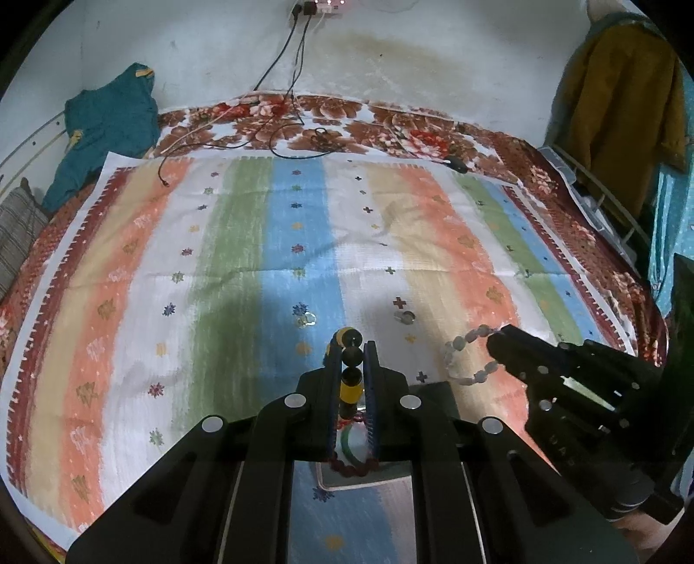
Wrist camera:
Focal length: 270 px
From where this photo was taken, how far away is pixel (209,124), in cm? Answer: 64.5 cm.
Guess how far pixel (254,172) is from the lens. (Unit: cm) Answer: 54.1 cm.
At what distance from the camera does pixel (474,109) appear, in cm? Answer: 85.4 cm.
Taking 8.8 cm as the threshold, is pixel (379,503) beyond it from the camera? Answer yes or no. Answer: Yes.
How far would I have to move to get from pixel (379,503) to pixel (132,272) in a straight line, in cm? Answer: 47.3 cm.
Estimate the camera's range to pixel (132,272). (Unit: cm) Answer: 32.6 cm.
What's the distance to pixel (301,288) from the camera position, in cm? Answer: 37.3 cm.
